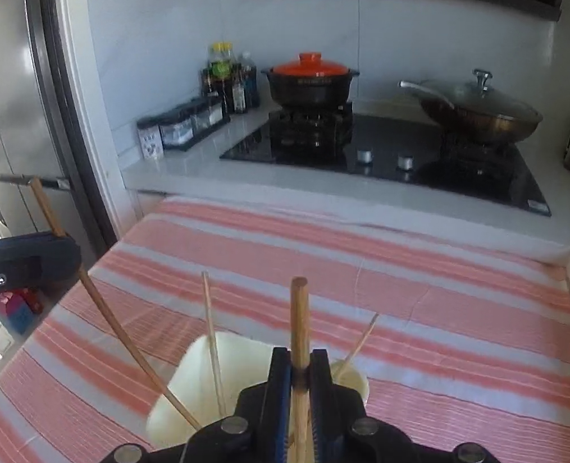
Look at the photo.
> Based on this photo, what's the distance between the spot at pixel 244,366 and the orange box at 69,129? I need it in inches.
not visible
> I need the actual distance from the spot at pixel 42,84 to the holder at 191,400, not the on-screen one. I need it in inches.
33.1 in
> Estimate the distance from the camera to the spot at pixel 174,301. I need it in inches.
20.2 in
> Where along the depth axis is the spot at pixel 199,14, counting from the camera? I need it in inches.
37.1 in
